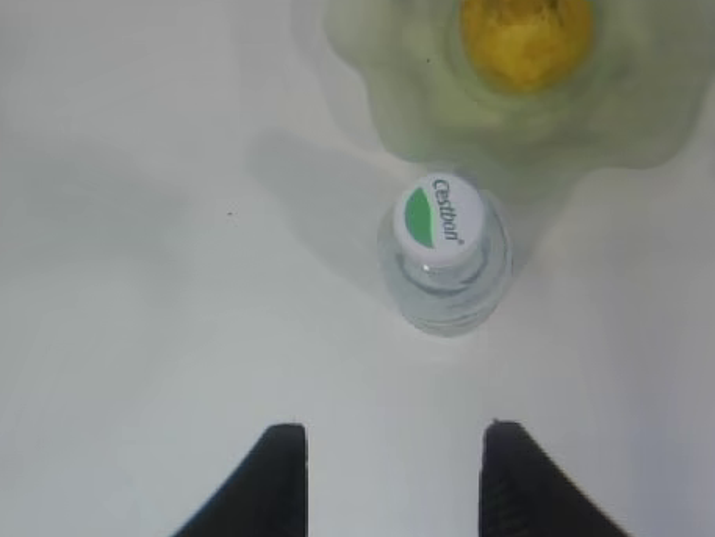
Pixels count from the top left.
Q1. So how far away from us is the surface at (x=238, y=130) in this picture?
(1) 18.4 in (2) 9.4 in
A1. (1) 18.4 in

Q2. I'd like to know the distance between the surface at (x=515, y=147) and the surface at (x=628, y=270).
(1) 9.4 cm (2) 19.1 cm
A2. (1) 9.4 cm

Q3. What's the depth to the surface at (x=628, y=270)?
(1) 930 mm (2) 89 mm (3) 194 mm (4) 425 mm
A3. (4) 425 mm

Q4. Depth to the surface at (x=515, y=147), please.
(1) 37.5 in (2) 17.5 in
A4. (2) 17.5 in

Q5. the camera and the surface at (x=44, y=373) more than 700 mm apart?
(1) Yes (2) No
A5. (2) No

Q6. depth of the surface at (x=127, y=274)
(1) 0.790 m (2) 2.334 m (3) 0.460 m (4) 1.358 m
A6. (3) 0.460 m

